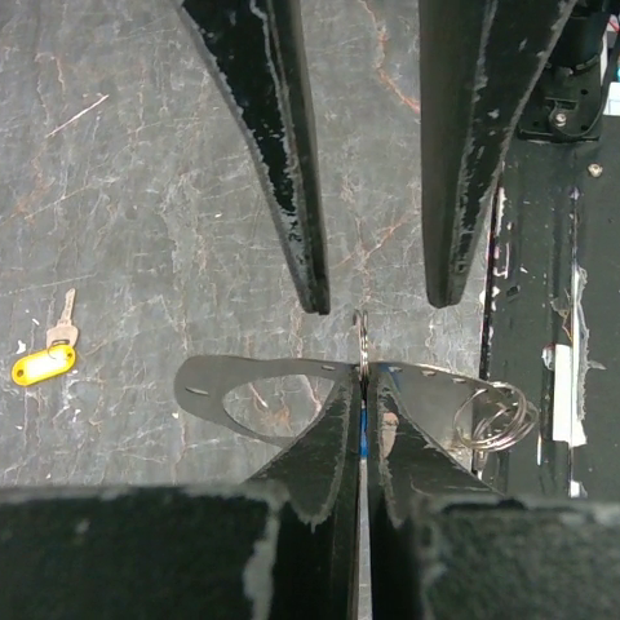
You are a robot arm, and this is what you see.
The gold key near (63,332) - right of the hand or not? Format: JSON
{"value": false}

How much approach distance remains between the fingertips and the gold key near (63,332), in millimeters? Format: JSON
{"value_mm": 182}

